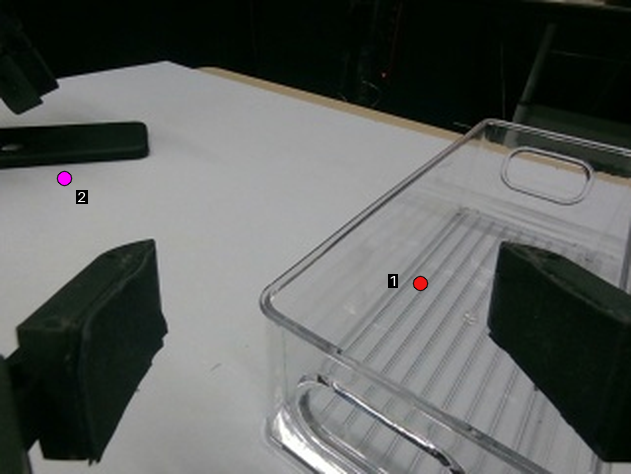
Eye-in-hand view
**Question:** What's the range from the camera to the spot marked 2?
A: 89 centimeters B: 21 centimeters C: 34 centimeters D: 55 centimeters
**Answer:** C

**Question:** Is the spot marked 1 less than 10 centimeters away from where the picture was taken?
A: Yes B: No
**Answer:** B

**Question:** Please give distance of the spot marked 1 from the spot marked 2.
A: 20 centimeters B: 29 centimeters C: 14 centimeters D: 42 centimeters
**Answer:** B

